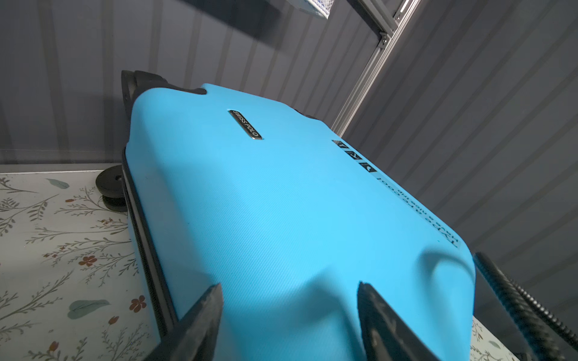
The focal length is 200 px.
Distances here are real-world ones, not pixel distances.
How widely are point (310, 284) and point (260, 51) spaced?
452 millimetres

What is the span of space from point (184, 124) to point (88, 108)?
282 mm

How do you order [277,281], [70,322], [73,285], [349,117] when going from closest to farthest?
[277,281] < [70,322] < [73,285] < [349,117]

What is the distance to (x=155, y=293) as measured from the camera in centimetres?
14.6

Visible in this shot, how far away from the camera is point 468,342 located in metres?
0.129

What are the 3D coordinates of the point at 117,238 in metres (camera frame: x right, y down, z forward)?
(-0.236, 0.074, 0.278)

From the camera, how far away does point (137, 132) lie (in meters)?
0.187

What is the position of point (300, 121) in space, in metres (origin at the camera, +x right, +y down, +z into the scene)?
(0.018, -0.085, 0.311)

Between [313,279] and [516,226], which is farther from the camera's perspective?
[516,226]

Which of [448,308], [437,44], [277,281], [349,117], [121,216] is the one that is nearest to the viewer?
[277,281]

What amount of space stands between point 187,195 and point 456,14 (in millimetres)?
750

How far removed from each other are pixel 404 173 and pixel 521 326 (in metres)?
0.619

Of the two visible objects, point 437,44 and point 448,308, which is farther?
point 437,44

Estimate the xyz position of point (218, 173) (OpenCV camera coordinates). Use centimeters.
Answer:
(-4.9, -0.5, 14.2)

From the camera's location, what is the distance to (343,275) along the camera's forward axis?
11.8cm

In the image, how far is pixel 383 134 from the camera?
2.195 ft

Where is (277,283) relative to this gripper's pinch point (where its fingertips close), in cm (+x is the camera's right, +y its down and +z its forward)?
(-0.5, -0.3, 0.8)

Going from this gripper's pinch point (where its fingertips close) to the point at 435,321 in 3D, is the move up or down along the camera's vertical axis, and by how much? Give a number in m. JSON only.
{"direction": "down", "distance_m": 0.031}

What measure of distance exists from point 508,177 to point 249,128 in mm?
617

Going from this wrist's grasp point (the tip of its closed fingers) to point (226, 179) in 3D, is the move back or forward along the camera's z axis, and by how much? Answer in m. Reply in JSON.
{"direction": "forward", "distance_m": 0.045}

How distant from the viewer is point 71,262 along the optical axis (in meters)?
0.238

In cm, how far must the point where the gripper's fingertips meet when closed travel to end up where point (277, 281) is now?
1.0

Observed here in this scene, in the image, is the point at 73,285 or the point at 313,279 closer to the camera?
the point at 313,279

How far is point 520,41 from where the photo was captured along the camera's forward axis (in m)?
0.448

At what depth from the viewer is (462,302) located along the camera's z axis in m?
0.148

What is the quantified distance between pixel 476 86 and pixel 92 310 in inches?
31.95

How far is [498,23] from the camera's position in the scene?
47.0 cm
